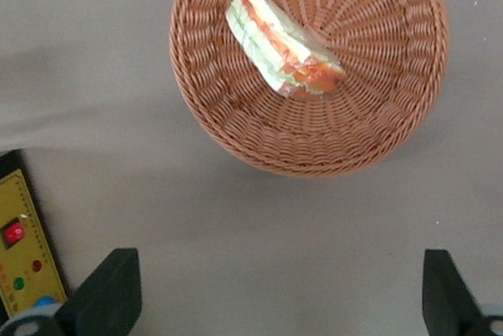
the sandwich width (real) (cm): 6.1
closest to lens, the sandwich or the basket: sandwich
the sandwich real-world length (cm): 14.5
